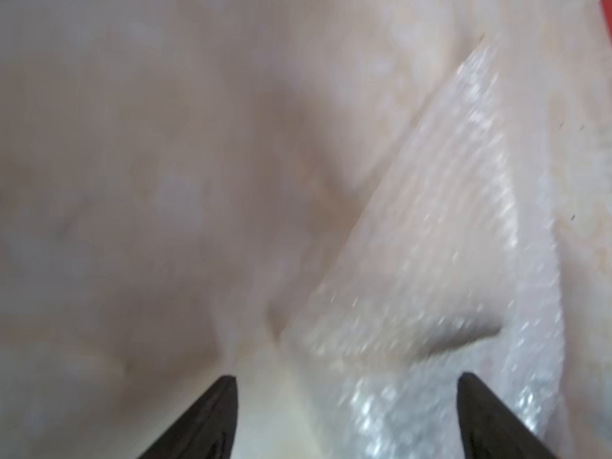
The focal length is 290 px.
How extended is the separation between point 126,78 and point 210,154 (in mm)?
31

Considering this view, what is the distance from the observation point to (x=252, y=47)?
11.5 centimetres

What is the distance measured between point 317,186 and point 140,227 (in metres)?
0.066

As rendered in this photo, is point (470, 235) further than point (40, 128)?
Yes

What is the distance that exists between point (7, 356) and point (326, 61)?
141 millimetres

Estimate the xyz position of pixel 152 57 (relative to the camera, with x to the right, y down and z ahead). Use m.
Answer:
(-0.049, -0.053, 0.102)

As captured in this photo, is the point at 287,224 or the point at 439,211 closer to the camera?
the point at 287,224

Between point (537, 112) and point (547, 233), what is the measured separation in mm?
93

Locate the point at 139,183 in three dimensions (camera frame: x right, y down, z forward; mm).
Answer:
(-53, -14, 102)

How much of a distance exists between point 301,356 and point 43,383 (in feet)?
0.264

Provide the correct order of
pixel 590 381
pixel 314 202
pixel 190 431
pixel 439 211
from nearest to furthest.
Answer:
pixel 190 431 < pixel 314 202 < pixel 439 211 < pixel 590 381

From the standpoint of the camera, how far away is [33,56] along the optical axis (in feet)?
0.297

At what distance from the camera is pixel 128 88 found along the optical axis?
0.327 feet

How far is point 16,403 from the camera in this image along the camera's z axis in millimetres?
91

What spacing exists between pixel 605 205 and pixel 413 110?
301 mm

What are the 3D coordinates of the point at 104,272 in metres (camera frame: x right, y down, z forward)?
(-0.061, 0.012, 0.099)

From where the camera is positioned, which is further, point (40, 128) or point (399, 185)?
point (399, 185)

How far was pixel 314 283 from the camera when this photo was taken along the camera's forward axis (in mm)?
129

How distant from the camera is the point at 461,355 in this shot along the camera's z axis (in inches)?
6.80

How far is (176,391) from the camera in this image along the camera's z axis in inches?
4.22

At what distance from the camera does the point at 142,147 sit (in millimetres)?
102

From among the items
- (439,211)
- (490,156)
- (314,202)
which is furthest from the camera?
(490,156)

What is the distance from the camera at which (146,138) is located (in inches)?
4.01
